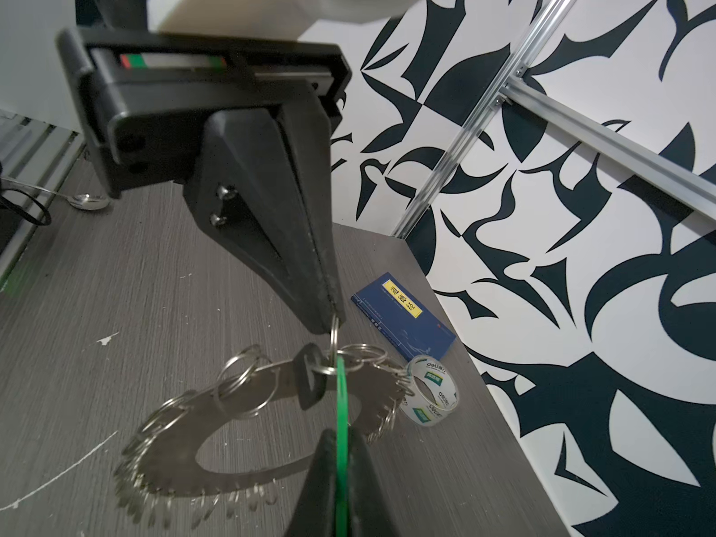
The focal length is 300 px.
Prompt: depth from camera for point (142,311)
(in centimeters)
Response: About 35.7 centimeters from the camera.

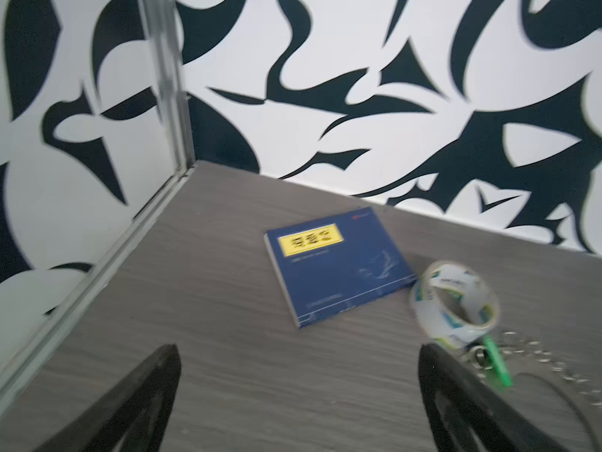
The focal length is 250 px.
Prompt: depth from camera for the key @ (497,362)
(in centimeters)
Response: About 30.0 centimeters from the camera.

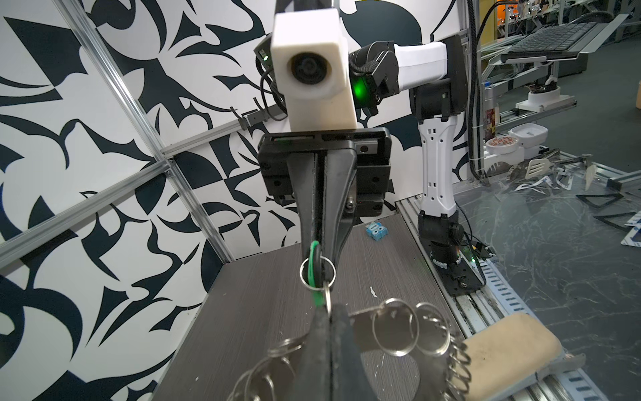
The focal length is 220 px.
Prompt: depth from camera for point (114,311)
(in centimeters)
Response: About 53.4 centimeters from the camera.

